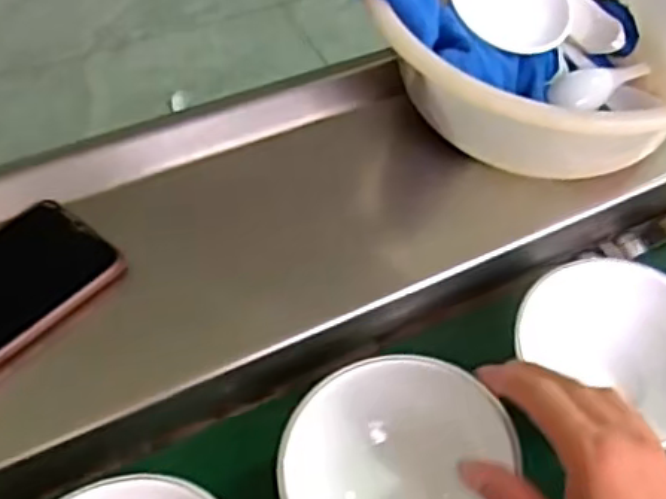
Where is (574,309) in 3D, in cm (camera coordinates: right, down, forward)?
(15.8, 3.9, 52.9)

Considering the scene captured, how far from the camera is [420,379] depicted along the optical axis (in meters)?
0.447

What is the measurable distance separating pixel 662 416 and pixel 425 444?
14.3cm

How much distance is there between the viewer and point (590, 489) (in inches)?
13.28

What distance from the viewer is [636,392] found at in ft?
1.587

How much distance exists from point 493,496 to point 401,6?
28.1 centimetres

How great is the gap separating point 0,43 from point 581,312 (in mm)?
1835

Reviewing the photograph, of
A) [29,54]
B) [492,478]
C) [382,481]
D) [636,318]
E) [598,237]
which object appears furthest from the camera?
[29,54]

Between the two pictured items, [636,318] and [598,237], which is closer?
[636,318]

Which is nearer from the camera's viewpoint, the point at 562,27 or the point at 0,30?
the point at 562,27

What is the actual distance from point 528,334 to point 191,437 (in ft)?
0.724

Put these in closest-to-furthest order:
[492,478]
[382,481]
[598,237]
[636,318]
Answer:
[492,478] < [382,481] < [636,318] < [598,237]

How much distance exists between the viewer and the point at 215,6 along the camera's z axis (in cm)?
207.6

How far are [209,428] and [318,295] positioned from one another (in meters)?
0.189

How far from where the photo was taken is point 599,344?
1.678 ft

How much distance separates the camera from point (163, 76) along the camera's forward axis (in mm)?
2063

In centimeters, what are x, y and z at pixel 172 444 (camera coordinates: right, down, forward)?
(-8.7, 10.8, 48.8)

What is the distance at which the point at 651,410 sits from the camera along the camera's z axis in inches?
18.59

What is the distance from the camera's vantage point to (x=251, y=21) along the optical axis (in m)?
2.119

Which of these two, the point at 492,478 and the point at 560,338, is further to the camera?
the point at 560,338

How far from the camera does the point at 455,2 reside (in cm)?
57.0

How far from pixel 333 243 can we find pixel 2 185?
0.231 m

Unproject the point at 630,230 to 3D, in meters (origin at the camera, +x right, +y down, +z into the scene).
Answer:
(0.215, -0.014, 0.578)
